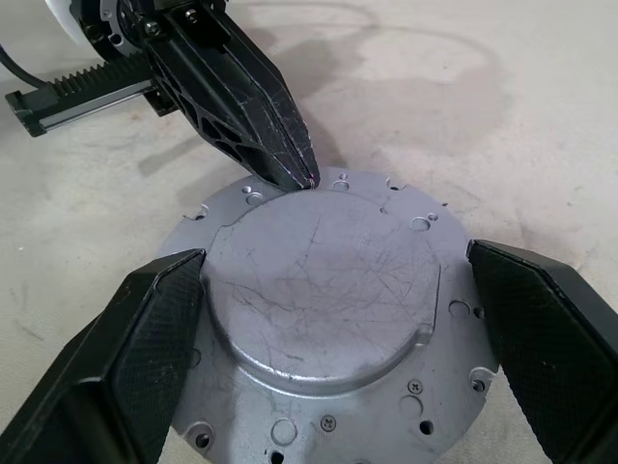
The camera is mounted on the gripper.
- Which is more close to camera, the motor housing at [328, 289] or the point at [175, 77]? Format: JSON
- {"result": "motor housing at [328, 289]"}
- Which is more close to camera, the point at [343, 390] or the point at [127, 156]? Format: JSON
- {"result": "point at [343, 390]"}
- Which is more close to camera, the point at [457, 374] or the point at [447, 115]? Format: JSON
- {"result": "point at [457, 374]"}
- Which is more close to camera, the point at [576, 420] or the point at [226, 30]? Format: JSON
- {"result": "point at [576, 420]"}
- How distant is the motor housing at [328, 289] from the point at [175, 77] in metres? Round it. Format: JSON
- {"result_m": 0.08}
